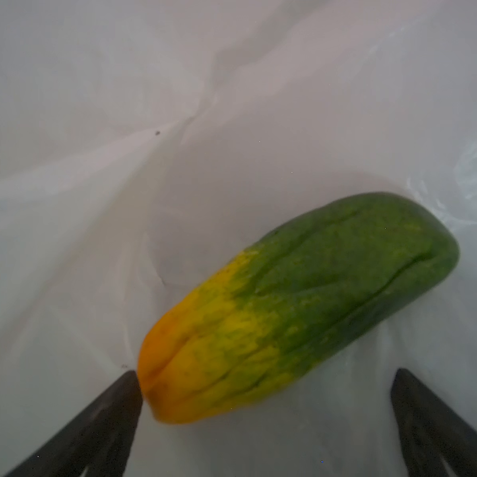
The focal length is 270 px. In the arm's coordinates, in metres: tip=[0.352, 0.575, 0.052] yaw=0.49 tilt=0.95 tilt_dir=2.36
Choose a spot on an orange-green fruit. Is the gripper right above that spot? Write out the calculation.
Orange-green fruit: at (239, 318)
Going straight down, the gripper lands at: (263, 387)
Error right in the image ≈ -0.003 m
Error up in the image ≈ 0.020 m
Image right, in the arm's axes = (cos(yaw), sin(yaw)) = (cos(0.49), sin(0.49)) = (0.882, 0.471)
Image up, in the arm's axes = (-sin(yaw), cos(yaw)) = (-0.471, 0.882)
Move = error right · image right + error up · image up = -0.003 · (0.882, 0.471) + 0.020 · (-0.471, 0.882) = (-0.012, 0.016) m
New position = tip + move = (0.352, 0.575) + (-0.012, 0.016) = (0.340, 0.591) m
Distance to move = √((-0.012)² + 0.016²) = 0.02000 m
Lined up (within 0.02 m)? 0.02000 ≥ 0.02, so no
